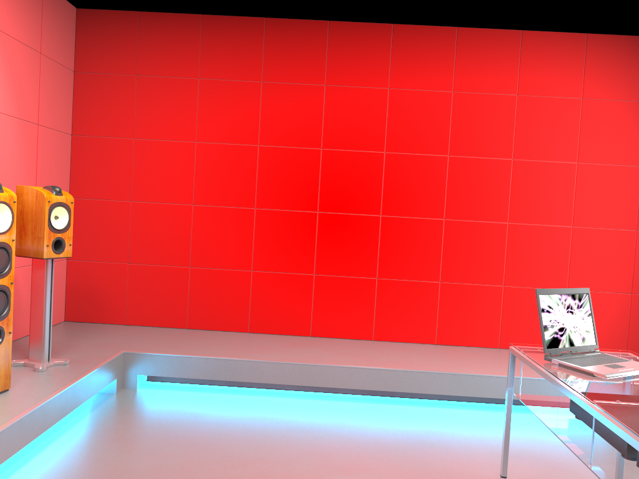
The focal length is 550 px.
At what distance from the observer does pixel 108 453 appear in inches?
107

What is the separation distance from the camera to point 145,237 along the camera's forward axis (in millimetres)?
4433

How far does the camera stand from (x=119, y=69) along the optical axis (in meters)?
4.38

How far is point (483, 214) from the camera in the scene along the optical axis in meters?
4.36

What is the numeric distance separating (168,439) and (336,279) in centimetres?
190

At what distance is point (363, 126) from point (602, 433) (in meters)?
2.94

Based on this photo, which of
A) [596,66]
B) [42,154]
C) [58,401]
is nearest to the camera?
[58,401]

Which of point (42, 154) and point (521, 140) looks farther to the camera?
point (521, 140)

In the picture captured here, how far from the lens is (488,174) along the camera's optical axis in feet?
14.2

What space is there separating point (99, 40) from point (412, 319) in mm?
3325

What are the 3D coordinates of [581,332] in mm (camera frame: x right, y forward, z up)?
(1113, 2347, -393)

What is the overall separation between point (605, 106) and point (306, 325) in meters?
2.89

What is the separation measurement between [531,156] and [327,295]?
194 centimetres

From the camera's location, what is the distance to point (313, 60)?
171 inches

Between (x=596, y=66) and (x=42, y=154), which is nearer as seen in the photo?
(x=42, y=154)

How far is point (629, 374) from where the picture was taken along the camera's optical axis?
204cm

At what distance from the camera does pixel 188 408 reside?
3.39 meters

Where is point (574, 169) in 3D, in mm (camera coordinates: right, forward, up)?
(1990, 4321, 548)

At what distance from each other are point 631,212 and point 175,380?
12.0 feet

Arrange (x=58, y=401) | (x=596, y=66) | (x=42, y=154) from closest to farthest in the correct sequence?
(x=58, y=401) → (x=42, y=154) → (x=596, y=66)

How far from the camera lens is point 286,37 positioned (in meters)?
4.34

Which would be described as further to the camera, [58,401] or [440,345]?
[440,345]

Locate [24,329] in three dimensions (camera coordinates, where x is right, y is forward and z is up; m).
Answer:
(-2.08, 3.90, -0.63)
